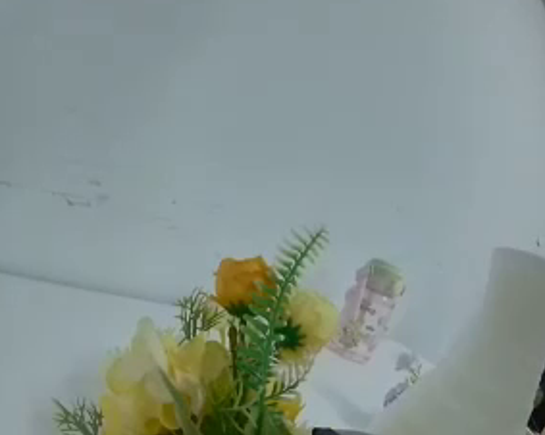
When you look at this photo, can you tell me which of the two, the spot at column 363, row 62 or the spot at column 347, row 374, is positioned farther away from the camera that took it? The spot at column 363, row 62.
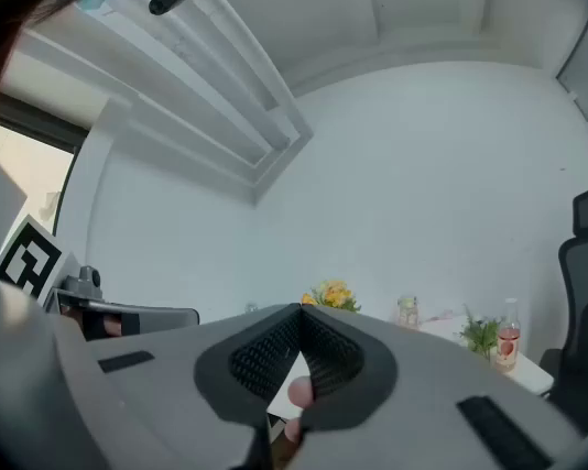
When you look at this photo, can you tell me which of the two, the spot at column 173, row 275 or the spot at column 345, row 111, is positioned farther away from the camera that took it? The spot at column 345, row 111.
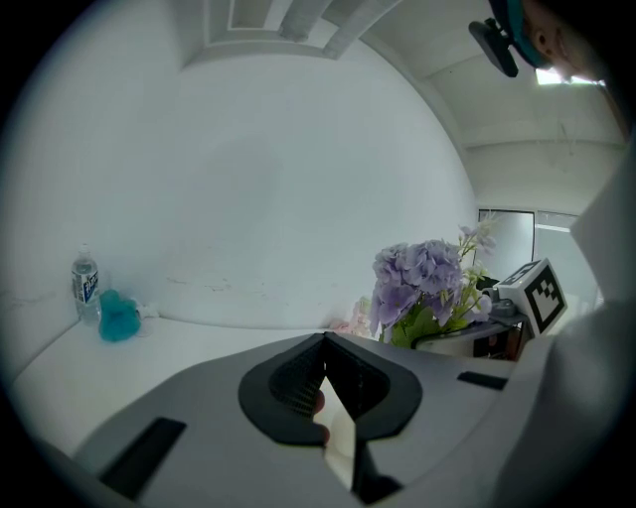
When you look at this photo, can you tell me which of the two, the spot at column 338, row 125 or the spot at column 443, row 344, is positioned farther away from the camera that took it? The spot at column 338, row 125.
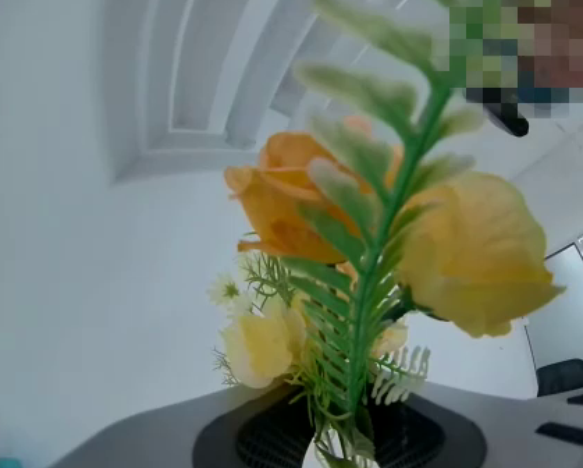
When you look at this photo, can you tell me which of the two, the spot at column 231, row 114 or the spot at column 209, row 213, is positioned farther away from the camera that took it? The spot at column 231, row 114.
